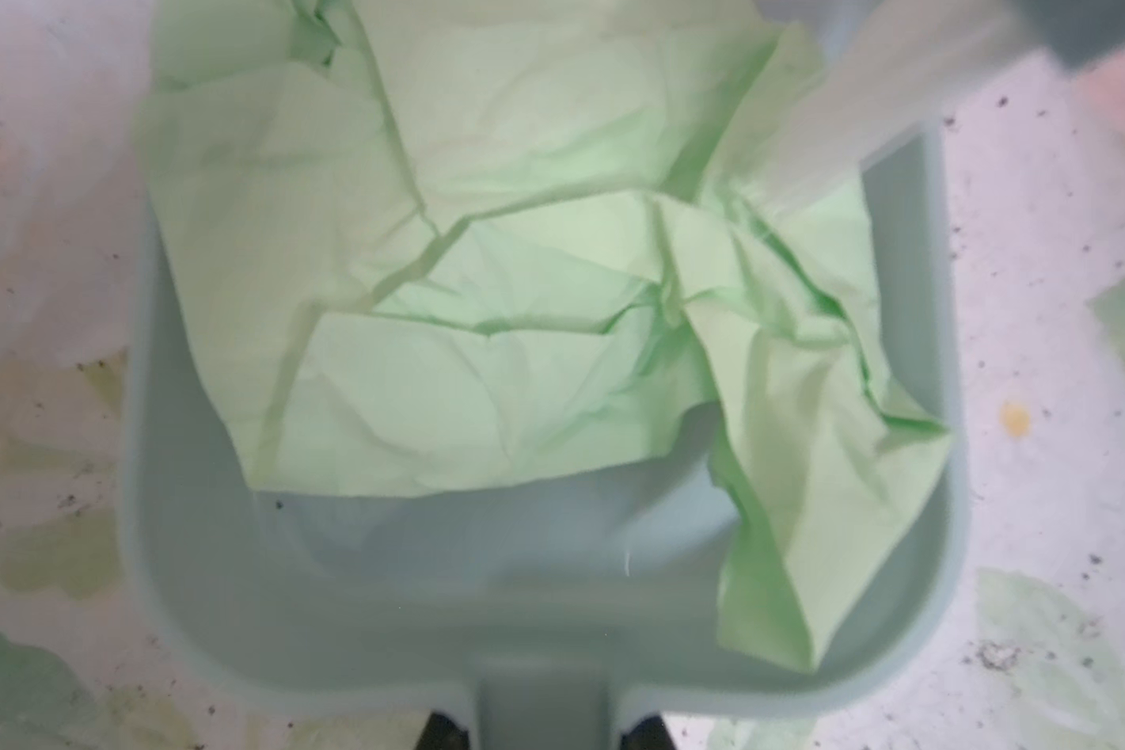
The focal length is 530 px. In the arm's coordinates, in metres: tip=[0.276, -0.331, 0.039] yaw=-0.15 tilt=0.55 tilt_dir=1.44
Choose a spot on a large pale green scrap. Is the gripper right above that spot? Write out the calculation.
Large pale green scrap: at (502, 263)
Where the gripper would land: (541, 684)
Error right in the picture ≈ -0.006 m
Error up in the picture ≈ 0.065 m
Picture right, in the arm's axes = (cos(yaw), sin(yaw)) = (cos(-0.15), sin(-0.15)) = (0.989, -0.149)
Picture up, in the arm's axes = (-sin(yaw), cos(yaw)) = (0.149, 0.989)
Move = error right × picture right + error up × picture up = -0.006 × (0.989, -0.149) + 0.065 × (0.149, 0.989) = (0.004, 0.065) m
New position = tip + move = (0.276, -0.331) + (0.004, 0.065) = (0.280, -0.266) m
Length of the move = √(0.004² + 0.065²) = 0.065 m
Lined up (within 0.02 m)? 0.065 ≥ 0.02, so no
